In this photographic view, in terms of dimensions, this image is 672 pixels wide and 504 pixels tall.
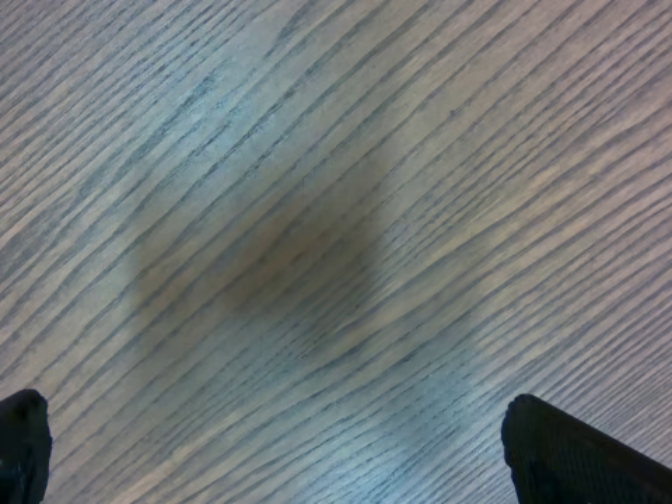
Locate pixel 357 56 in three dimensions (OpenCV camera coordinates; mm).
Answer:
(9, -81, 190)

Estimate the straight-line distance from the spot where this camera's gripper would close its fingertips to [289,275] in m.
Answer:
0.109

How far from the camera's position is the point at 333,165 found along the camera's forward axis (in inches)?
7.71

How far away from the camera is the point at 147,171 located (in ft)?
0.604

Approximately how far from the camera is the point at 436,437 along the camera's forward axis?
223mm

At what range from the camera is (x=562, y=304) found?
22.2 cm

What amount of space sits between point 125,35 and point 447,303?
7.05 inches

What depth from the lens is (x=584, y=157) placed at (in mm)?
212

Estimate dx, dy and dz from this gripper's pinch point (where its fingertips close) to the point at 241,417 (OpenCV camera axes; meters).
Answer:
(-0.033, 0.042, 0.113)

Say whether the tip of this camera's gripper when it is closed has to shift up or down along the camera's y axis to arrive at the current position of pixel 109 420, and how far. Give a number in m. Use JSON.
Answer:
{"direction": "down", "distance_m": 0.043}

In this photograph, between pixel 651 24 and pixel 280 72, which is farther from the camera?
pixel 651 24

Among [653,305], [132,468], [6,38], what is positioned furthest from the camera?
[653,305]

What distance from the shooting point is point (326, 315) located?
0.206m

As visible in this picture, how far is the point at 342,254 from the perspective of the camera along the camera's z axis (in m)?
0.202

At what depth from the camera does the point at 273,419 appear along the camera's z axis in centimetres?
21.0

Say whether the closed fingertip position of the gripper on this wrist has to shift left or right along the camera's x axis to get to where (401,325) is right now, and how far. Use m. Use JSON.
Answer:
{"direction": "right", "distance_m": 0.040}

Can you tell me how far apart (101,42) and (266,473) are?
0.670ft

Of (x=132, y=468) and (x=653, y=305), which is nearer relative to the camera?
(x=132, y=468)

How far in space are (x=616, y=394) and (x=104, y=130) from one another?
0.265 metres

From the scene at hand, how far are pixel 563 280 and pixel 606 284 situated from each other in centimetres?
2.1

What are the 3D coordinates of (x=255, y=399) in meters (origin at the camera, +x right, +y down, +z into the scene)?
(-0.037, 0.068, 0.207)

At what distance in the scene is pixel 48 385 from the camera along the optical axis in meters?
0.191

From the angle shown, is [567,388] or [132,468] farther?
[567,388]

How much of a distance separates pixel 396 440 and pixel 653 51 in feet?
0.678

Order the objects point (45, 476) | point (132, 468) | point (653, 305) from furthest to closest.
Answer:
point (653, 305) > point (132, 468) > point (45, 476)

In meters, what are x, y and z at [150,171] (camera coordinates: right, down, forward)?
(-0.078, -0.034, 0.184)

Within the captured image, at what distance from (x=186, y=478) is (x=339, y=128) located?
0.175 meters
